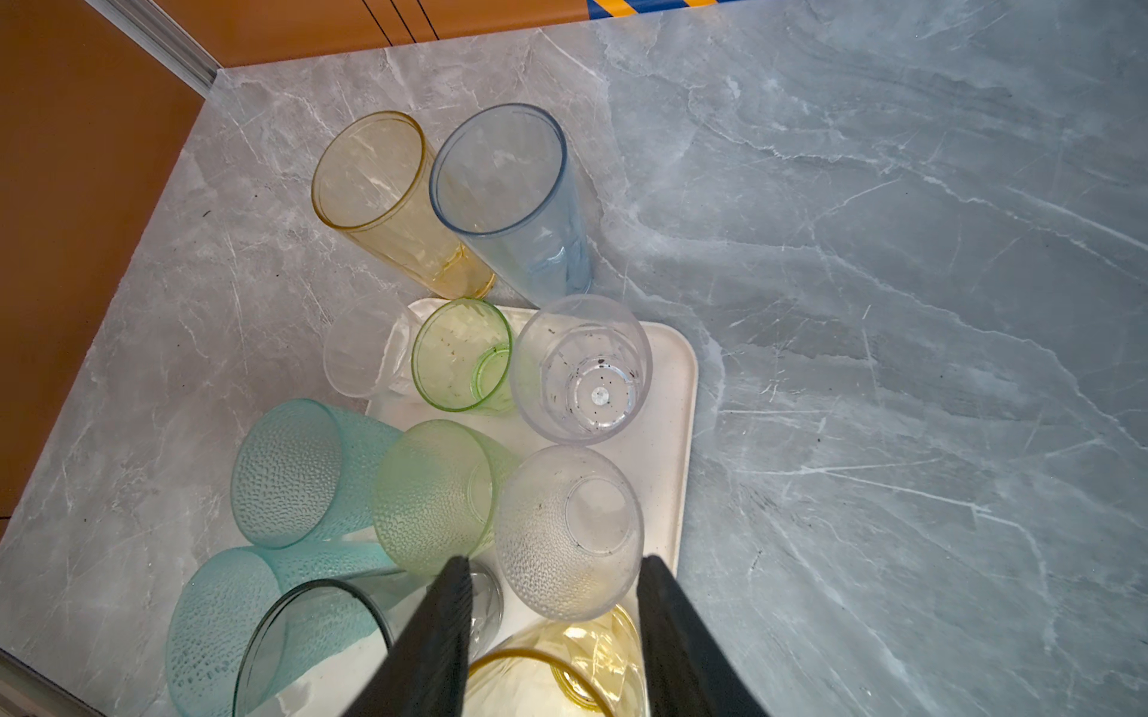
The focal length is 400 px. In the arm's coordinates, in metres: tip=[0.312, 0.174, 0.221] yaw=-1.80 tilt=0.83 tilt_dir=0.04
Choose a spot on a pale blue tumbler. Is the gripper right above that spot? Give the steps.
Pale blue tumbler: pixel (313, 449)
Where the gripper would land: (618, 532)
Gap right in the picture ≈ -0.172 m
Gap up in the picture ≈ 0.040 m
Picture right, in the arm's axes = (cos(yaw), sin(yaw)) = (cos(-1.80), sin(-1.80)) = (-0.227, -0.974)
Picture up, in the arm's axes = (-sin(yaw), cos(yaw)) = (0.974, -0.227)
Move = gap right × picture right + gap up × picture up = -0.172 × (-0.227, -0.974) + 0.040 × (0.974, -0.227) = (0.078, 0.158) m
Goal = tip + move = (0.312, 0.174) + (0.078, 0.158) = (0.390, 0.332) m
Distance to move = √(0.078² + 0.158²) = 0.176 m
Lined up (within 0.02 m)? 0.176 ≥ 0.02, so no
